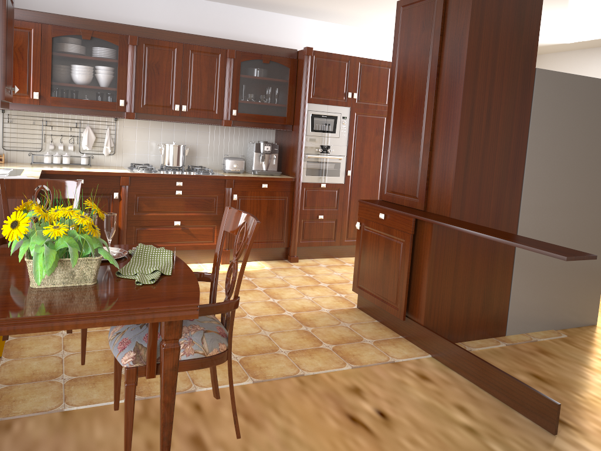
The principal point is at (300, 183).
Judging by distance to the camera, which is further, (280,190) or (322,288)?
(280,190)

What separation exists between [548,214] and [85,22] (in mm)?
3775

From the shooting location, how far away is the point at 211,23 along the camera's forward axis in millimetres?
5045

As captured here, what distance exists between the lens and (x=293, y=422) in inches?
88.2

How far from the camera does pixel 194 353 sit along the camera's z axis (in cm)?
163

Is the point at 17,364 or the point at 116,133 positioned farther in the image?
the point at 116,133

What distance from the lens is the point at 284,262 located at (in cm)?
497

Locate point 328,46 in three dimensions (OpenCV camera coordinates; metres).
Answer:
(0.31, -1.48, 5.60)

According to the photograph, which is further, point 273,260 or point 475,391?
point 273,260

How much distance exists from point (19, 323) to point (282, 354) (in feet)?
6.14

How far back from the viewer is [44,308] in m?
1.29

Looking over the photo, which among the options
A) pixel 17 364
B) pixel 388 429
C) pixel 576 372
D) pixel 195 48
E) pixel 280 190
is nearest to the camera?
pixel 388 429

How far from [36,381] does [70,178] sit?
2.07 m

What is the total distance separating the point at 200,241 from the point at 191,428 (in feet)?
8.52

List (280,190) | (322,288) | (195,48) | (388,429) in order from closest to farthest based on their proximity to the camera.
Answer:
1. (388,429)
2. (322,288)
3. (195,48)
4. (280,190)

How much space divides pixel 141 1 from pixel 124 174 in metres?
1.66

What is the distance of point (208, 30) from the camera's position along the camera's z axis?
504 cm

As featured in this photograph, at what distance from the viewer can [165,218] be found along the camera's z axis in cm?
450

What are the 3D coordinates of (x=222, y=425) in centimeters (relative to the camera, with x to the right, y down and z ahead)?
(-33, 101, 218)

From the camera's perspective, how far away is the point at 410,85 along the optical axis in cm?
346

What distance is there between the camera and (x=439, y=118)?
3219 millimetres

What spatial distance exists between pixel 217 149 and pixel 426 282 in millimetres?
2807

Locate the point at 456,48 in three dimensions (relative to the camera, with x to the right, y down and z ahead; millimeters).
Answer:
(932, -810, 3101)
